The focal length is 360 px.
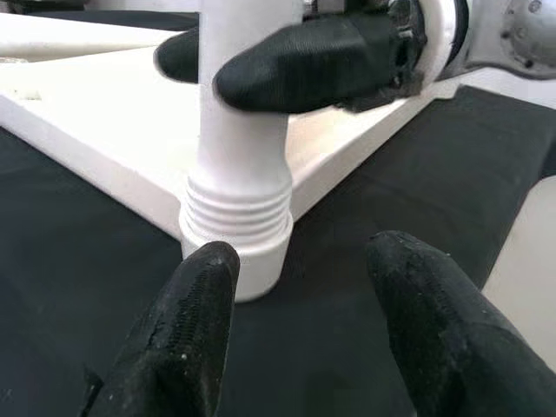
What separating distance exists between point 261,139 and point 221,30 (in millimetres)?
42

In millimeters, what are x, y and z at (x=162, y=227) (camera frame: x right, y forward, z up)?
(-75, 226, -12)

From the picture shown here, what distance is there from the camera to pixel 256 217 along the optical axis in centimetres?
16.1

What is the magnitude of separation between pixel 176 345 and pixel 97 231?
0.189 metres

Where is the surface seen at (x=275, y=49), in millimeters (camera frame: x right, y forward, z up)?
(-1, 114, 52)

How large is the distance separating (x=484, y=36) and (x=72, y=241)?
25.5 centimetres

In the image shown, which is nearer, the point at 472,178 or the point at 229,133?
the point at 229,133

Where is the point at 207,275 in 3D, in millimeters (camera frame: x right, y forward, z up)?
(-16, 79, -15)

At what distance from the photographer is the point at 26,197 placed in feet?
0.786

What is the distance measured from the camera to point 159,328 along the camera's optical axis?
2.49 inches

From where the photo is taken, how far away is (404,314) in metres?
0.075

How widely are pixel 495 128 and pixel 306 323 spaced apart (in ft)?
1.466

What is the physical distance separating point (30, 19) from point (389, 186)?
0.390m

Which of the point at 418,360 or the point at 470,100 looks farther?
the point at 470,100

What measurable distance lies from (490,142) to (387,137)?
161 mm

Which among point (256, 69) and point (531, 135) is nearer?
point (256, 69)

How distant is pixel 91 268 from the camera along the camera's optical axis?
198 millimetres

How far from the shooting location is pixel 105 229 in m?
0.223

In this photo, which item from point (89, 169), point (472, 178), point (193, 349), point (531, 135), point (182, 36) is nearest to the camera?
point (193, 349)

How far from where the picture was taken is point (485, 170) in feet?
1.225

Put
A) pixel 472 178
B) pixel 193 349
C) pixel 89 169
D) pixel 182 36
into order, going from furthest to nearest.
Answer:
pixel 472 178 → pixel 89 169 → pixel 182 36 → pixel 193 349

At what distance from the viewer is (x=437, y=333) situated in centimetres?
6.3

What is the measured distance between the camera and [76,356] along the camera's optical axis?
158 mm
